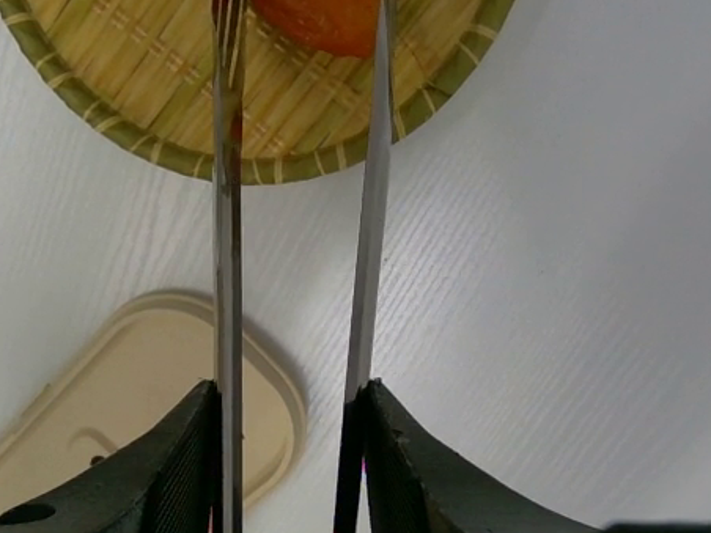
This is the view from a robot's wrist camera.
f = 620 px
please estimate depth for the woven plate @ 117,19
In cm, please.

20.8 cm

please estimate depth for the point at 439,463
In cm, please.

9.5 cm

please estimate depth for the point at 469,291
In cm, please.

25.2 cm

